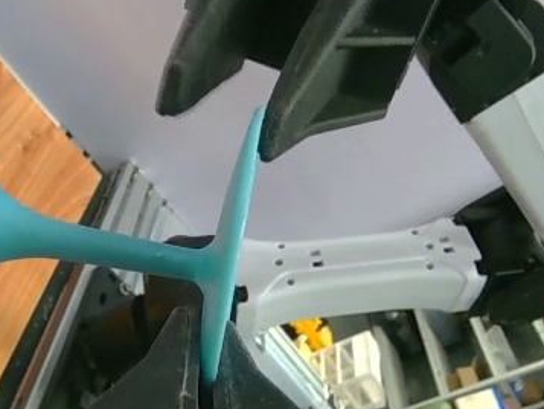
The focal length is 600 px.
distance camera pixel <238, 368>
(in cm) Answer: 10 centimeters
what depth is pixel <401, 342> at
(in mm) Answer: 4169 millimeters
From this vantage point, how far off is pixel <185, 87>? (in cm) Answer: 14 centimeters
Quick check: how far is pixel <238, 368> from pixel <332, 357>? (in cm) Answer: 216 centimeters
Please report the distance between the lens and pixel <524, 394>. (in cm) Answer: 379 centimeters
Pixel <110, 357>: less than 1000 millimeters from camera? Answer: yes
